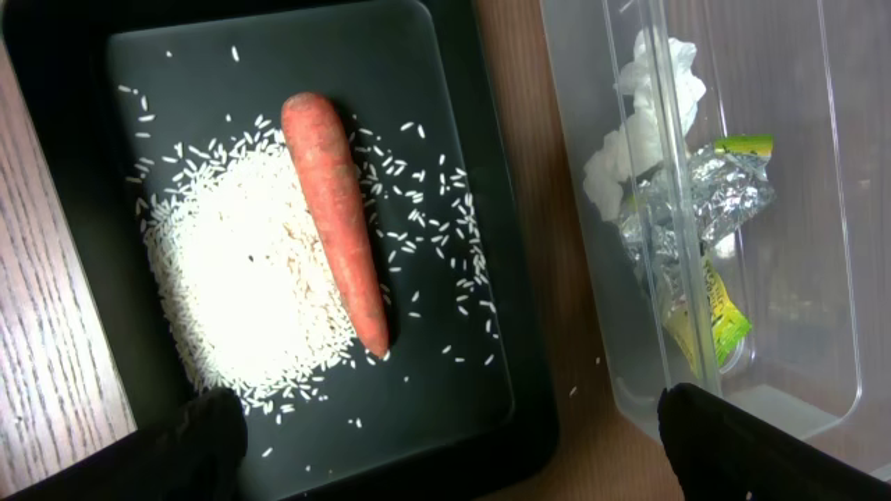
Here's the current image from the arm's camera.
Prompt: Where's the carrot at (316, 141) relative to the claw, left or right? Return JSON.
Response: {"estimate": "left"}

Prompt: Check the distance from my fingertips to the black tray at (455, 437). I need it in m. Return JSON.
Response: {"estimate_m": 0.188}

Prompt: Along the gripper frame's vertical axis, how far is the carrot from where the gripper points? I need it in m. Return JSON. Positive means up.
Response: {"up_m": 0.025}

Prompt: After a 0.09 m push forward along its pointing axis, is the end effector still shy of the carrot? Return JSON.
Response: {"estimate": true}

